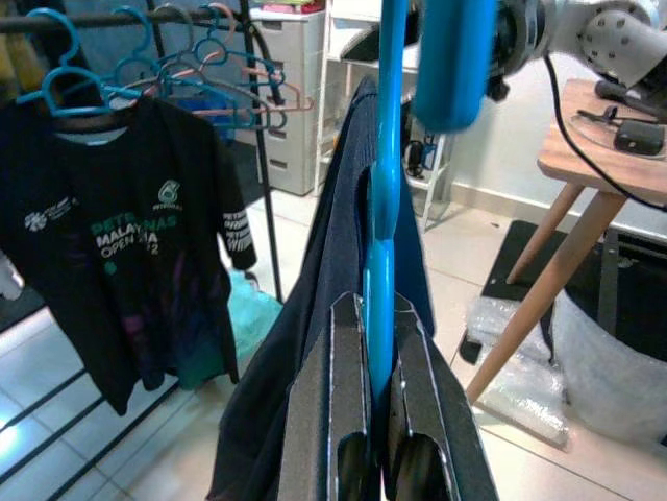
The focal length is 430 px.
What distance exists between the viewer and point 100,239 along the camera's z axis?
0.67 meters

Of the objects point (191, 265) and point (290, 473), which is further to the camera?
point (191, 265)

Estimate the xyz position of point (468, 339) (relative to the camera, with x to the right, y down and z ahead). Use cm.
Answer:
(40.4, 27.8, 126.4)

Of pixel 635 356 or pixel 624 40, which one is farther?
pixel 635 356

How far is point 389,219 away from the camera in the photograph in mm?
86

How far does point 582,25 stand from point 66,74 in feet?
1.98

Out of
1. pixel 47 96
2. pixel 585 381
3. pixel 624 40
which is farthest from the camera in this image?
pixel 585 381

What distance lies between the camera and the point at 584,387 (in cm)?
104.2

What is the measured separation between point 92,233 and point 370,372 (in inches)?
27.42

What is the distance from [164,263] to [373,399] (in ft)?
2.40

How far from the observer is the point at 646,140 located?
26.58 inches

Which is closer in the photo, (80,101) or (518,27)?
(518,27)

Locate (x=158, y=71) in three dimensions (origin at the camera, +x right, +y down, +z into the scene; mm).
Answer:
(-278, -279, 667)

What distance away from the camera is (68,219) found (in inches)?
24.83

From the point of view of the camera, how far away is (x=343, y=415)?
0.06 m

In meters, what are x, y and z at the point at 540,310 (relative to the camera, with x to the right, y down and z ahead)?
(0.401, 0.123, 0.814)

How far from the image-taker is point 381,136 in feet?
0.29

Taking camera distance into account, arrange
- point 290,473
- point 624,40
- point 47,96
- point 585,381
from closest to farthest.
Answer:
point 290,473, point 624,40, point 47,96, point 585,381

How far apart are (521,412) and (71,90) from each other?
1.14 meters

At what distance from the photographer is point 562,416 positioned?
3.419ft

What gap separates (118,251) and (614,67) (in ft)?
2.28

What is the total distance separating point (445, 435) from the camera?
0.06 metres

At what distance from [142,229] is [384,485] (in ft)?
2.32
